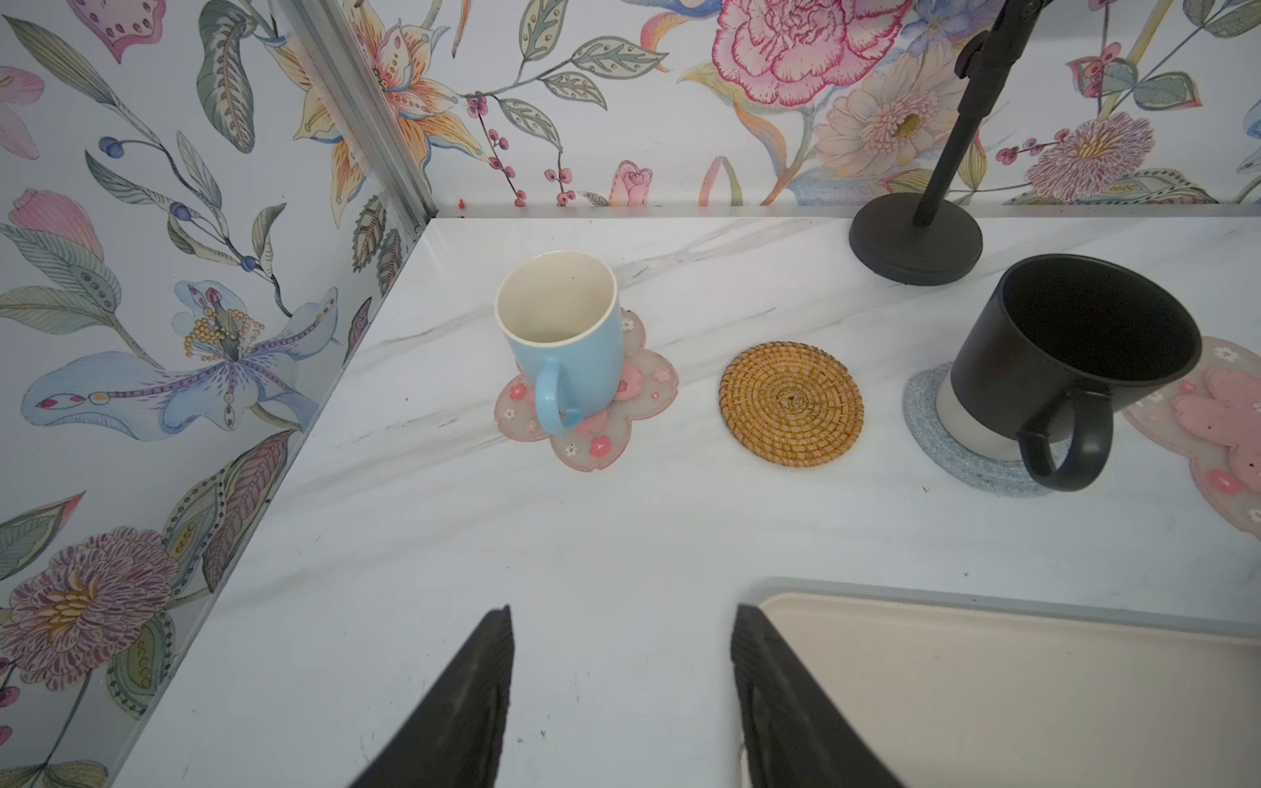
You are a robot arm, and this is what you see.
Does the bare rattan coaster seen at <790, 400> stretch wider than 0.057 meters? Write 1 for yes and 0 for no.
1
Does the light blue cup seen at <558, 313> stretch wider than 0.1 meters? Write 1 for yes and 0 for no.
0
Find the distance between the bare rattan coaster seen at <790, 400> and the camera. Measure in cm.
35.0
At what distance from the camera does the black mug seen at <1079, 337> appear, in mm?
277
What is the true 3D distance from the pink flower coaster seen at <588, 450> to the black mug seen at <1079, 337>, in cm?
32.9
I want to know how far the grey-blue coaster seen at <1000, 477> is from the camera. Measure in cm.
29.9
